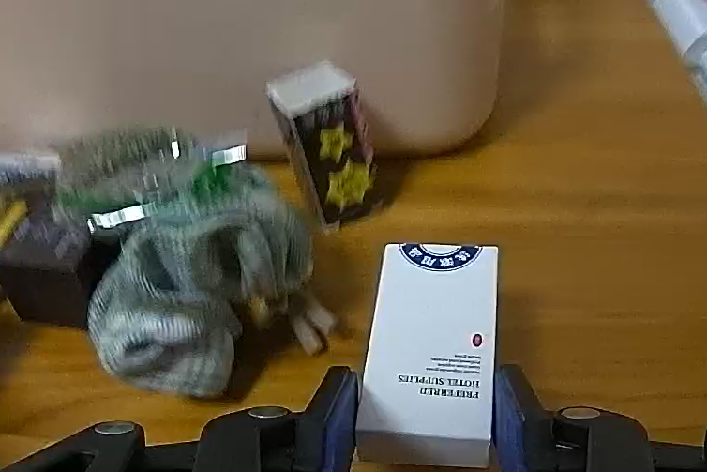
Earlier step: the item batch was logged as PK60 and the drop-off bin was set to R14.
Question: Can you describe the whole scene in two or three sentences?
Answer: A black two-fingered gripper holds a white box labelled "Preferred Hotel Supplies" over a wooden surface. Nearby are a dark box with yellow stars, a crumpled greyish-green fabric item and a dark box at the left. A large beige object with a rounded corner stands behind them.

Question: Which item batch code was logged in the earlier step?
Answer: PK60

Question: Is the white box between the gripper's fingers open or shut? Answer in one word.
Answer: Shut

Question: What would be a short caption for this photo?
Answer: Gripper holding a small white box

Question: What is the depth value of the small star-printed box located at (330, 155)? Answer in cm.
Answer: 23.8 centimeters

